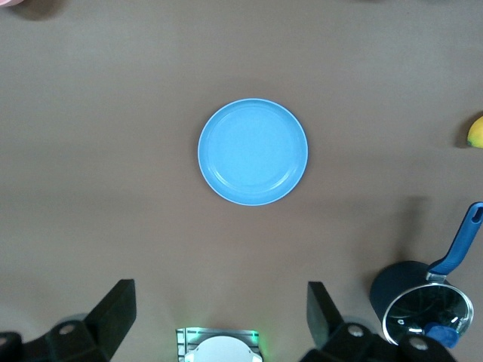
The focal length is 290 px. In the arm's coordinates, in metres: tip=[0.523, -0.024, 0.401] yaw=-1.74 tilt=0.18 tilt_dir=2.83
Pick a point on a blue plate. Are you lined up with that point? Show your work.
Blue plate: pixel (252, 146)
Going straight down, the gripper lands at: (240, 151)
Gap right in the picture ≈ 0.022 m
Gap up in the picture ≈ 0.009 m
Picture right, in the arm's axes = (cos(yaw), sin(yaw)) = (cos(-1.74), sin(-1.74)) = (-0.168, -0.986)
Picture up, in the arm's axes = (-sin(yaw), cos(yaw)) = (0.986, -0.168)
Move = gap right · picture right + gap up · picture up = 0.022 · (-0.168, -0.986) + 0.009 · (0.986, -0.168) = (0.005, -0.023) m
New position = tip + move = (0.523, -0.024) + (0.005, -0.023) = (0.528, -0.047) m
Distance to move = √(0.005² + (-0.023)²) = 0.024 m
Lined up (within 0.02 m)? 0.024 ≥ 0.02, so no
